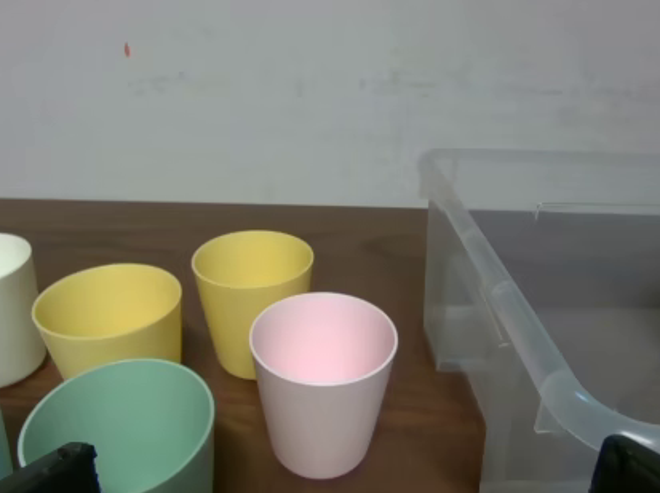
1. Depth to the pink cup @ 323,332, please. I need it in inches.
about 12 inches
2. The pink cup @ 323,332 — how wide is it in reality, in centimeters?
about 6 centimeters
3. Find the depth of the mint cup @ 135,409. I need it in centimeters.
about 25 centimeters
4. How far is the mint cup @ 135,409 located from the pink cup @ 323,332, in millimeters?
about 109 millimeters
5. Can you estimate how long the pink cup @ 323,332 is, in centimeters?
about 10 centimeters
